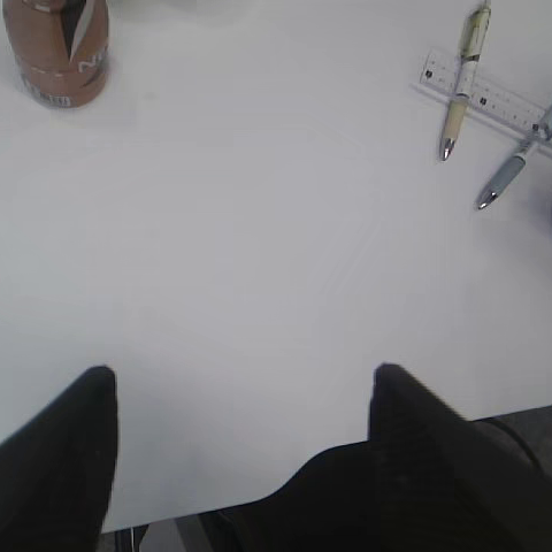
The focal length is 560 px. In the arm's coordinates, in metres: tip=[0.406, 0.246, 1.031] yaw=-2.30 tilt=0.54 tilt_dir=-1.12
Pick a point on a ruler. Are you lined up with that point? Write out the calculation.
Ruler: at (503, 106)
Going straight down, the gripper lands at: (149, 352)
Gap right in the picture ≈ 0.288 m
Gap up in the picture ≈ 0.205 m
Picture right, in the arm's axes = (cos(yaw), sin(yaw)) = (cos(-2.30), sin(-2.30)) = (-0.666, -0.746)
Picture up, in the arm's axes = (-sin(yaw), cos(yaw)) = (0.746, -0.666)
Move = gap right × picture right + gap up × picture up = 0.288 × (-0.666, -0.746) + 0.205 × (0.746, -0.666) = (-0.039, -0.351) m
Goal = tip + move = (0.406, 0.246) + (-0.039, -0.351) = (0.367, -0.105) m
Distance to move = √((-0.039)² + (-0.351)²) = 0.353 m
Lined up (within 0.02 m)? 0.353 ≥ 0.02, so no
